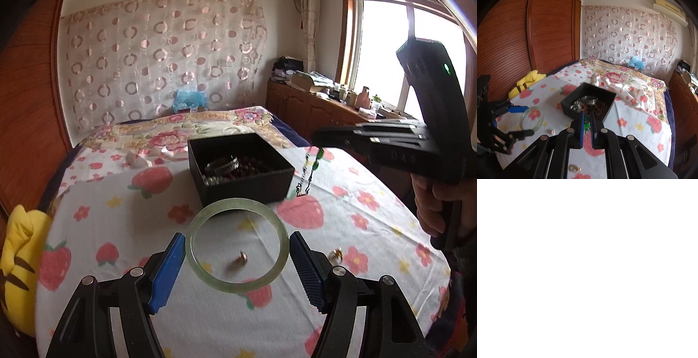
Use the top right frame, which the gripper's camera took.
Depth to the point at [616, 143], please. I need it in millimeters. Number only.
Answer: 60
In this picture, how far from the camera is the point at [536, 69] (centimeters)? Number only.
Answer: 79.9
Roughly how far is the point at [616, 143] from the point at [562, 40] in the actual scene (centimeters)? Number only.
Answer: 121.5
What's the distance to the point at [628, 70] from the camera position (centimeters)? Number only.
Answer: 116.3
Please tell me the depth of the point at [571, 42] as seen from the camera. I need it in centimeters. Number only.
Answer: 110.9
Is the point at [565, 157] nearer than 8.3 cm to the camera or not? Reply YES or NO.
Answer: YES
